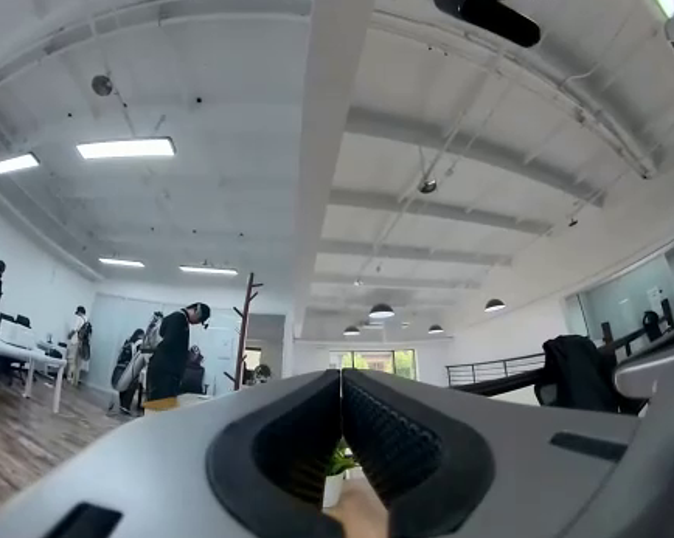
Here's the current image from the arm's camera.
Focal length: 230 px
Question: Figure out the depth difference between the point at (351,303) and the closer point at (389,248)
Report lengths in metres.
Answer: That's about 1.46 m.

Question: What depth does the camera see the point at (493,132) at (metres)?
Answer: The camera is 2.49 m from the point at (493,132).

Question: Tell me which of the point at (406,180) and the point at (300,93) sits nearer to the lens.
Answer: Closer: the point at (300,93)

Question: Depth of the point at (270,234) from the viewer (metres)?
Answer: Roughly 4.91 m from the viewpoint.

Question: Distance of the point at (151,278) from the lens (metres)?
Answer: The camera is 5.23 m from the point at (151,278).

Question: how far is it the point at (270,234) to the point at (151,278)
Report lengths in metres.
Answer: That's roughly 3.57 m.

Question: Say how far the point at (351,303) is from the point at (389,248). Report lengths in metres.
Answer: ~2.23 m

